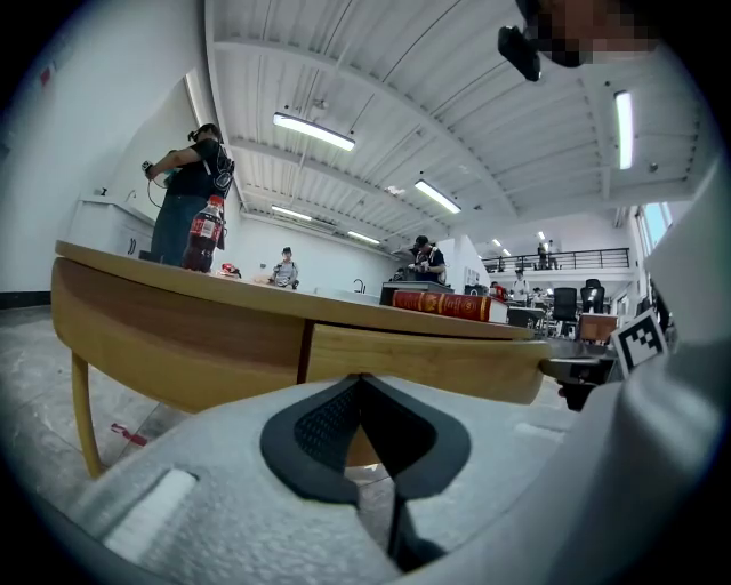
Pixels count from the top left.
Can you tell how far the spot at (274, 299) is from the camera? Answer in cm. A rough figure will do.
10 cm.
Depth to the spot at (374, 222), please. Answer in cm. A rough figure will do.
526 cm or so.
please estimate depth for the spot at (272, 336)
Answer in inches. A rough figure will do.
I'd estimate 5 in.
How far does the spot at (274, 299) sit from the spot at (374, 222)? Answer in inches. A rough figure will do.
About 221 in.
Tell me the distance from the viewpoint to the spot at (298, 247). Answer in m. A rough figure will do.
5.12 m.
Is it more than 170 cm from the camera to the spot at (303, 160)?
yes
